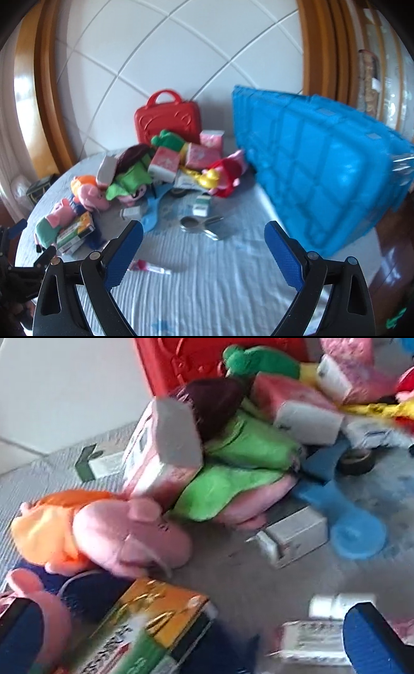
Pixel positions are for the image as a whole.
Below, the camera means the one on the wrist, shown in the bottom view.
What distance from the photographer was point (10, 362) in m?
0.69

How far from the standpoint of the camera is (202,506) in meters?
0.37

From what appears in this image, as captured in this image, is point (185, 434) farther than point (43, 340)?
No

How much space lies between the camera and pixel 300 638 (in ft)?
0.88

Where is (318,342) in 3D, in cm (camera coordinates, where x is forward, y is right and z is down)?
(82.6, 26.5, -38.1)

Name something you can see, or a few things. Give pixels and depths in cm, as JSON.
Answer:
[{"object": "pink pig plush", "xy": [128, 529], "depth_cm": 33.7}, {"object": "white tube", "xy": [330, 607], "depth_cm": 27.8}, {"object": "blue paddle", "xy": [349, 523], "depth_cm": 35.6}]

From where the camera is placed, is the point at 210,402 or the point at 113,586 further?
the point at 210,402

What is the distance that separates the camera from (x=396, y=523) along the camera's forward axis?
1.177 ft

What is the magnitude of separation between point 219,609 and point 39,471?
557mm

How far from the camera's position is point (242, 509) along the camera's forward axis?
0.39 metres

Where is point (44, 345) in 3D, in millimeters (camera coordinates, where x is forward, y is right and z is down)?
(696, -332, -330)

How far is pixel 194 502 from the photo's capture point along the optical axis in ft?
1.21

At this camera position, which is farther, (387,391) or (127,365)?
(127,365)

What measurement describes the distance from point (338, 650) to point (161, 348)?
0.52 metres

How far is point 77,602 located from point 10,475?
1.799ft

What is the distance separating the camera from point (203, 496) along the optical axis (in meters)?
0.37

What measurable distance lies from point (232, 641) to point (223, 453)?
17.9 centimetres

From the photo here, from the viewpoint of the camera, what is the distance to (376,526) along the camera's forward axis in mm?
336
